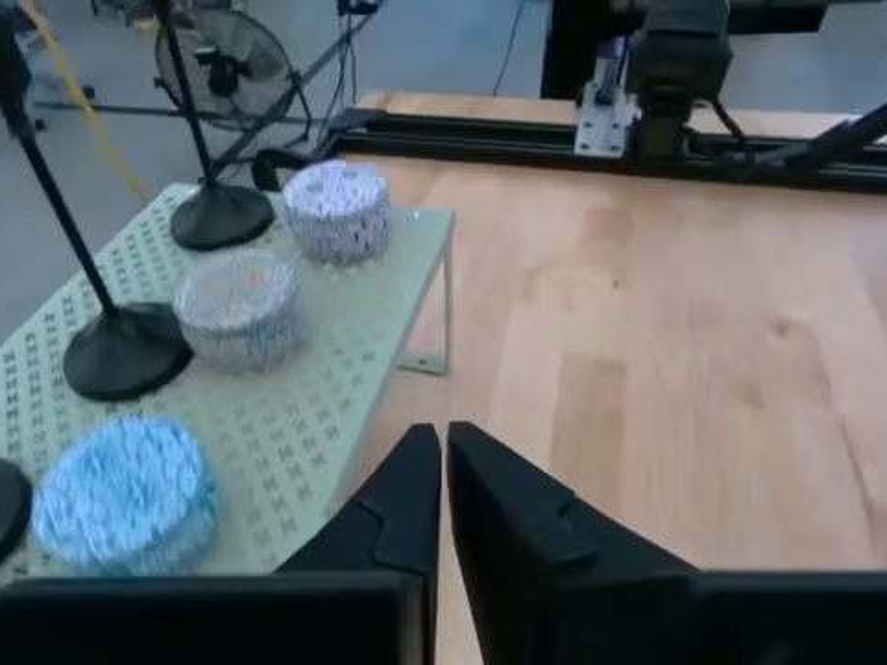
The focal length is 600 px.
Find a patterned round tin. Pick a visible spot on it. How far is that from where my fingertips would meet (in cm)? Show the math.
Where the fingertips would meet: at (435, 443), depth ~ 11.0 cm
Patterned round tin: at (126, 510), depth ~ 20.6 cm
Ahead = object depth - fingertip depth = 20.6 - 11.0 = 9.6 cm
Right of the fingertips ~ -9.8 cm
Down from the fingertips ~ 4.0 cm
Total distance = sqrt(ahead**2 + right**2 + down**2) = sqrt(9.6**2 + (-9.8)**2 + 4.0**2) = 14.3 cm
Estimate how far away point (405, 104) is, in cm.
81.6
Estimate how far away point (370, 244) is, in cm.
35.0
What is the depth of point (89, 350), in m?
0.304
